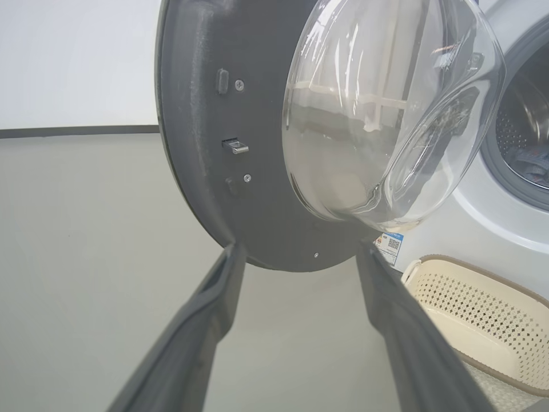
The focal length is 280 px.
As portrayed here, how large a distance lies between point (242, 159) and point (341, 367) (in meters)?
0.446

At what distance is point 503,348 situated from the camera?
1.653 feet

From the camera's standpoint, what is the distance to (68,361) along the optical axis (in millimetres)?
517

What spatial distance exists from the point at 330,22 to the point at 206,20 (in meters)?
0.093

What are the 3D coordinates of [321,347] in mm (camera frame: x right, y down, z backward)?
(90, 269, -529)

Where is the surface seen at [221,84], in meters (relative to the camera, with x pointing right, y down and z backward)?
(-0.036, -0.082, -0.192)

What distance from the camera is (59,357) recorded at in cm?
52.2

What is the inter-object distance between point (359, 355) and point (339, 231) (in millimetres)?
296

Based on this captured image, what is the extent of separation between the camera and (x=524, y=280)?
1.560 ft

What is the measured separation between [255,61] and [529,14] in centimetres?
43.2

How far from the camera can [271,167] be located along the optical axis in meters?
0.253

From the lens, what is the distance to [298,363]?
1.660ft

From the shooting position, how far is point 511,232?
472mm

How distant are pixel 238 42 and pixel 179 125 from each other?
2.72 inches

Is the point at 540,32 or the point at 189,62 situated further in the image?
the point at 540,32

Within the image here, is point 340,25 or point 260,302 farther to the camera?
point 260,302

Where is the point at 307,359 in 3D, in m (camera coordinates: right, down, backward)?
(0.060, 0.280, -0.512)

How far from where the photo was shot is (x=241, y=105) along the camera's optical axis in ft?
0.682

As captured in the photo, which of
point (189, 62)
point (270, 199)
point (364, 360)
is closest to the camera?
point (189, 62)

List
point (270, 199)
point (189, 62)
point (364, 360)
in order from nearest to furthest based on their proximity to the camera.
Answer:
point (189, 62)
point (270, 199)
point (364, 360)

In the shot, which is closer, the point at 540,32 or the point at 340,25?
the point at 340,25

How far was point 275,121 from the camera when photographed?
0.763 ft

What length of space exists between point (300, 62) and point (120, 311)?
23.88 inches
